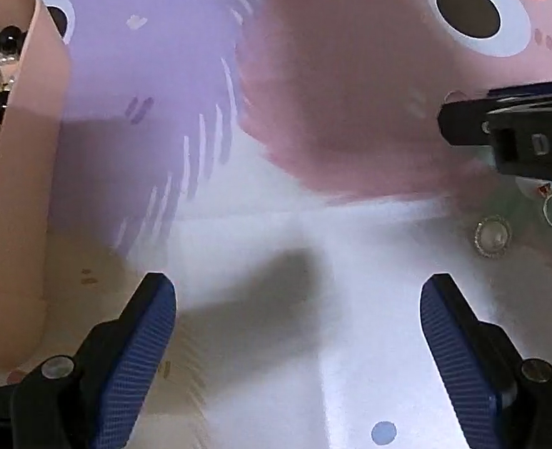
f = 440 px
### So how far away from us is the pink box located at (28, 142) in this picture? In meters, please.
approximately 0.157 meters

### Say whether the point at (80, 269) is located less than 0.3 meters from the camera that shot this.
yes

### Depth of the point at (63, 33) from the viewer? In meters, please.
approximately 0.201 meters

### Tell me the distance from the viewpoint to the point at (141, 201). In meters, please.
approximately 0.182 meters

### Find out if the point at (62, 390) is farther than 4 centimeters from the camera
yes

